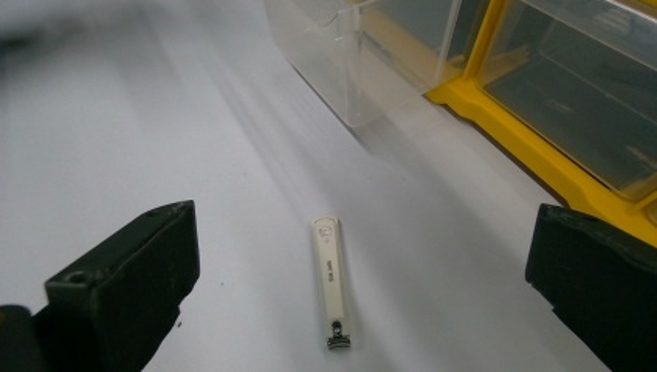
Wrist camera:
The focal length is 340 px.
Prompt: how far is it the small white nail clipper at (332, 278) to the spot at pixel (67, 242)
Round it. Use a full sentence.
Response: A straight line from the small white nail clipper at (332, 278) to the spot at pixel (67, 242) would be 16 cm long.

Prompt: I'd like the distance from the camera to the spot at pixel (67, 242). Round it. Use a full sentence.
Response: From the viewpoint of this photo, the spot at pixel (67, 242) is 20 cm away.

Prompt: Let me know the depth of the small white nail clipper at (332, 278). Round it. Use a full sentence.
Response: The small white nail clipper at (332, 278) has a depth from the camera of 18 cm.

Prompt: The spot at pixel (632, 138) is how far from the camera? Round it. Use a full sentence.
Response: The estimated depth of the spot at pixel (632, 138) from the camera is 16 cm.

